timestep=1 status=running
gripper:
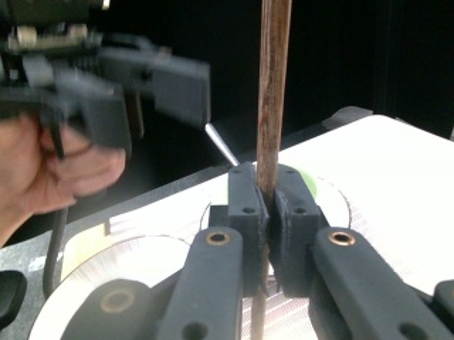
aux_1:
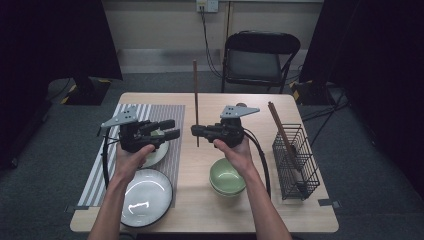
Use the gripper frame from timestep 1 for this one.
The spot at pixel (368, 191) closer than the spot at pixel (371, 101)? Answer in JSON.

{"value": true}

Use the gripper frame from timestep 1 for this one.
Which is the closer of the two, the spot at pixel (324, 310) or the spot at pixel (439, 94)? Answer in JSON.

{"value": "spot at pixel (324, 310)"}

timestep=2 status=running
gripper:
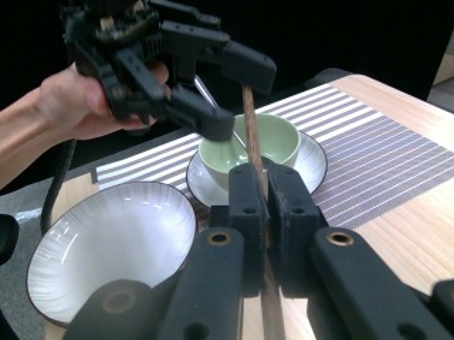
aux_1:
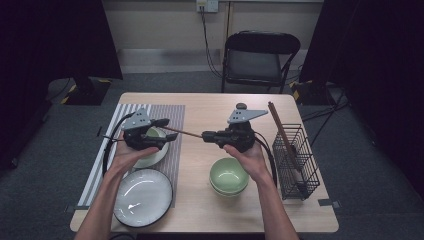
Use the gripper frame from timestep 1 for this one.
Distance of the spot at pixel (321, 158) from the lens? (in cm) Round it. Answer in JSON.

{"value_cm": 51}

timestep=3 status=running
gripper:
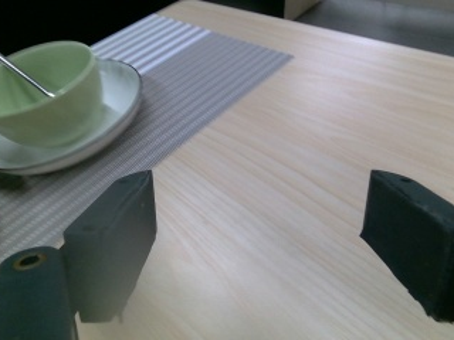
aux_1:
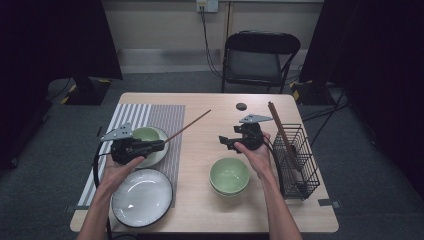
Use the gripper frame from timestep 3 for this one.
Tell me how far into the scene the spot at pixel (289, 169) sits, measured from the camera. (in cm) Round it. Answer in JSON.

{"value_cm": 26}

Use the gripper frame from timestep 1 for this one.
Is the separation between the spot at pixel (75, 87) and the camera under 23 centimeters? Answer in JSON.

{"value": true}

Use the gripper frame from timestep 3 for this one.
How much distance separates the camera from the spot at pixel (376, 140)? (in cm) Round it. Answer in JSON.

{"value_cm": 26}

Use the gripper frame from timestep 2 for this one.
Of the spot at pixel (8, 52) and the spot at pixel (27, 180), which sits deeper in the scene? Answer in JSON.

{"value": "spot at pixel (27, 180)"}

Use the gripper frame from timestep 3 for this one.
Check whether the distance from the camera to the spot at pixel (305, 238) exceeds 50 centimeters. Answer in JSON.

{"value": false}

